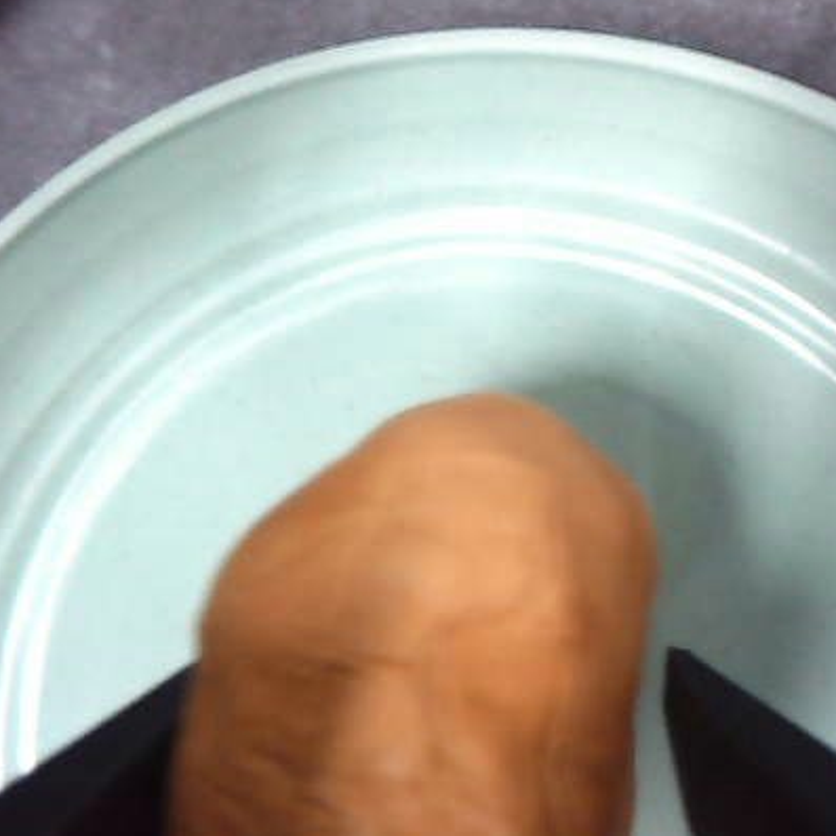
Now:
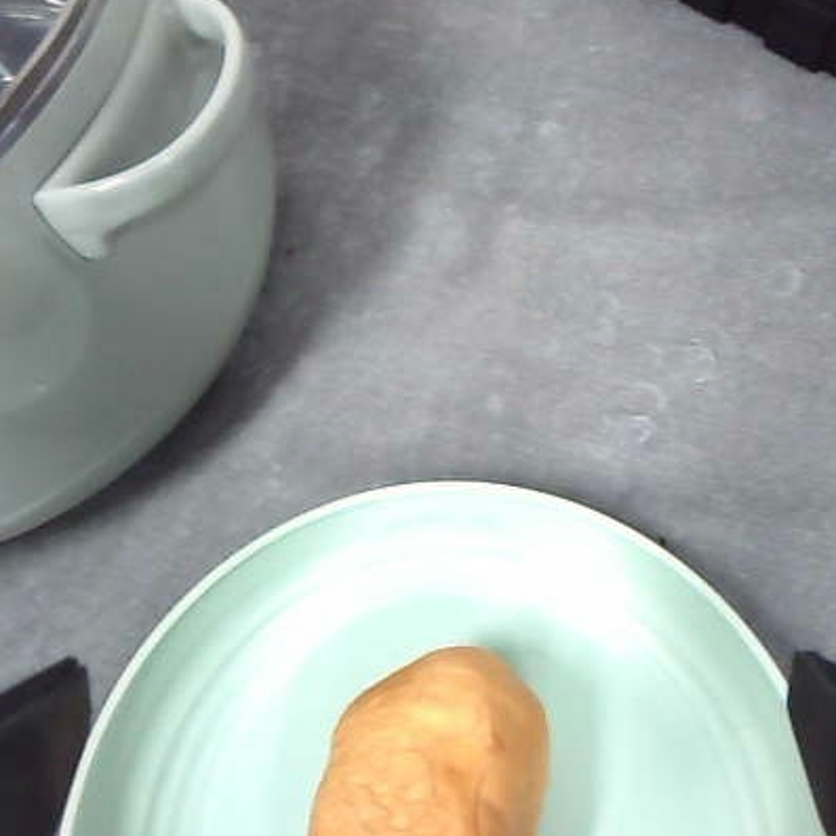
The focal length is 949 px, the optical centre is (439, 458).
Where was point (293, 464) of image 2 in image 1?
[138, 46]
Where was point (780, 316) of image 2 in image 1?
out of view
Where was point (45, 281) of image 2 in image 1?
out of view
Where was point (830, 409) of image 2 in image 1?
out of view
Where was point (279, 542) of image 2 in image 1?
[92, 195]
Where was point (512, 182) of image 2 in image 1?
out of view
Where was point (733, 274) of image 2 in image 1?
out of view
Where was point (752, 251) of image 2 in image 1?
out of view
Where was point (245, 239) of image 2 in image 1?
out of view
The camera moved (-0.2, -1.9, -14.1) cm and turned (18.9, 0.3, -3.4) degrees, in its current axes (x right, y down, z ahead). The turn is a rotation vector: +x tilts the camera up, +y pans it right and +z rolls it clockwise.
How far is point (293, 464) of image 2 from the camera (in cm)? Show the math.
Same point in image 1: (138, 46)
Lens distortion: small
Without the rotation = (138, 46) rotated by (-18.9, -0.3, 3.4) degrees = (172, 366)
Disparity in x = 172 - 293 = -121 px
Pixels from centre = 172 - 439 = -267 px
Depth = (focal length * move right - pixels from centre * move ahead) / disparity = (949 * (-0.2) - (-267) * (-14.1)) / (-121) = (-189.8 - 3764.7) / (-121) = -3954.5 / (-121) = 32.7 cm
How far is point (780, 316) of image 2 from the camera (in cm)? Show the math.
Same point in image 1: out of view, so can't triangulate
Depth: about 31.6 cm
